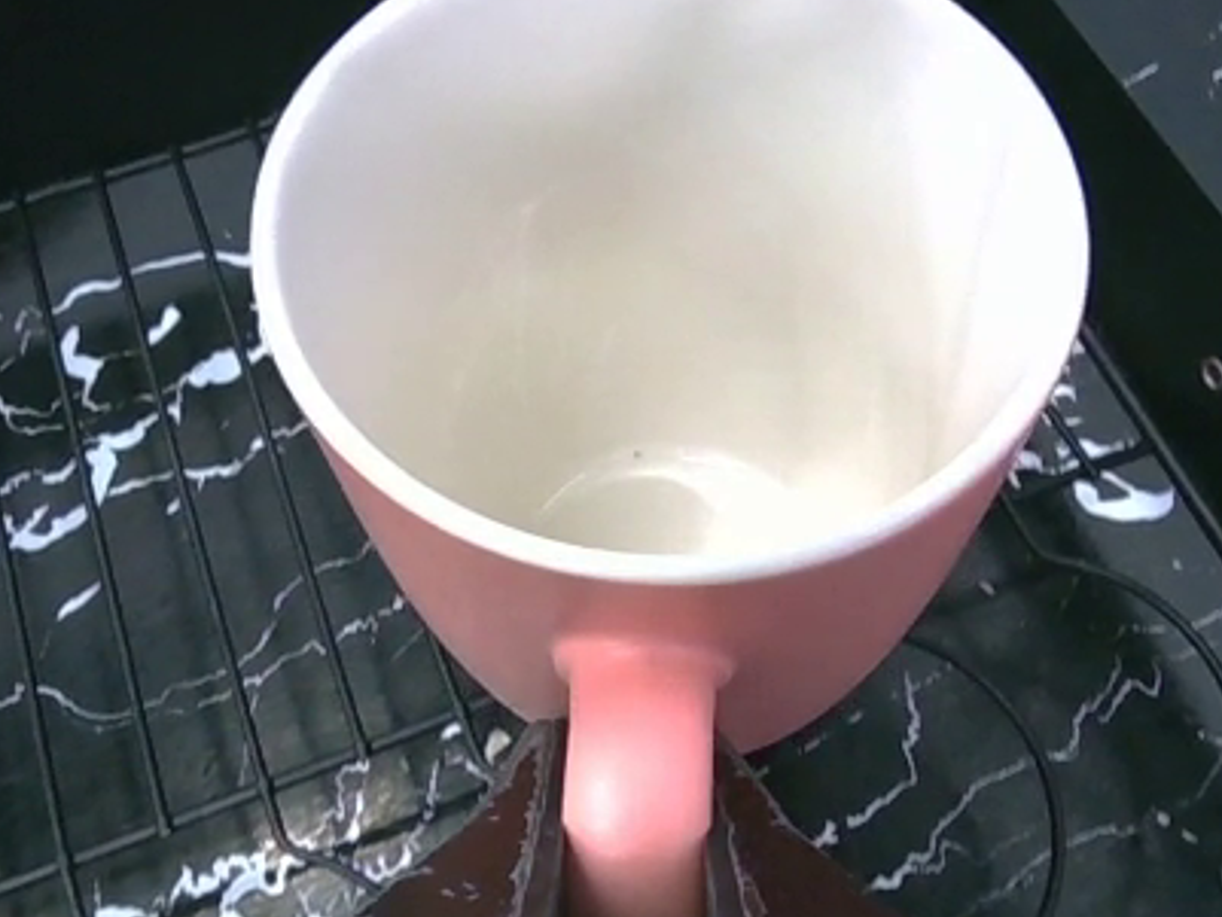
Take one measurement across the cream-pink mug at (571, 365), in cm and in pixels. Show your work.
True size ~ 7.9 cm
Endpoints: (259, 174), (934, 588)
Size in the image = sqrt((934 - 259)**2 + (588 - 174)**2) = 792 px
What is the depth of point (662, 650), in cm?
11.2
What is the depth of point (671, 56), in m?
0.141
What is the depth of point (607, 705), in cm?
11.0
